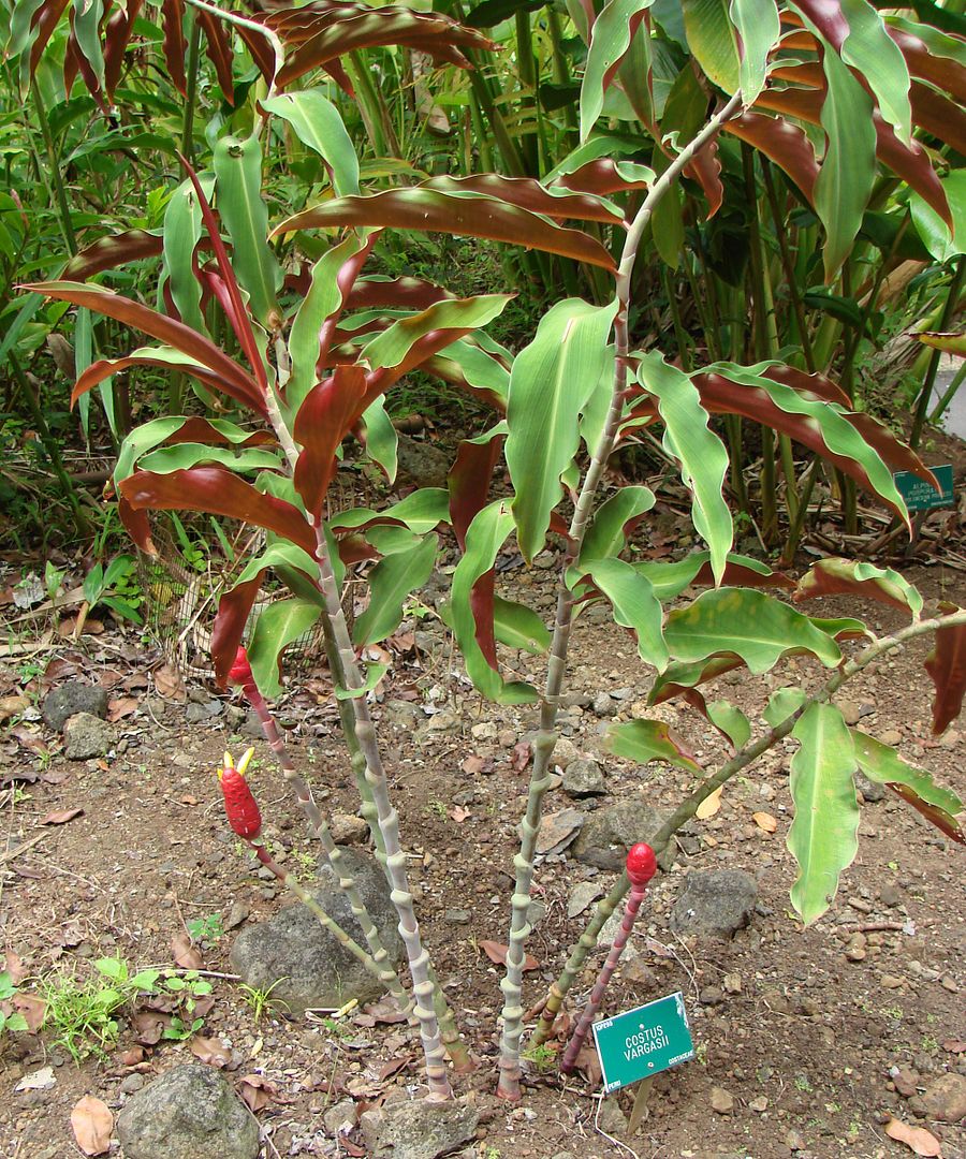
For this image, determine the depth of the green plant label seen at x=644, y=1042. Answer in centimeters. Don't use digits.
Answer: two hundred five centimetres
Between the cane-like stem seen at x=566, y=614 and the reddish brown leaf seen at x=451, y=221, what's the distance in centimeters? Don't use digits.
Answer: forty-nine centimetres
Between the green plant label seen at x=644, y=1042 and the gray rock seen at x=318, y=947, how far is it in centimeters? Don't use digits.
Answer: fifty-three centimetres
How much depth separates the reddish brown leaf seen at x=451, y=221 from the gray rock seen at x=318, y=947 in centimeters? Don't use digits.
Answer: sixty-three centimetres
Can you tell how far the small stone seen at x=715, y=903 is from the camera in centimeters? Don't use digits.
Answer: two hundred forty-eight centimetres
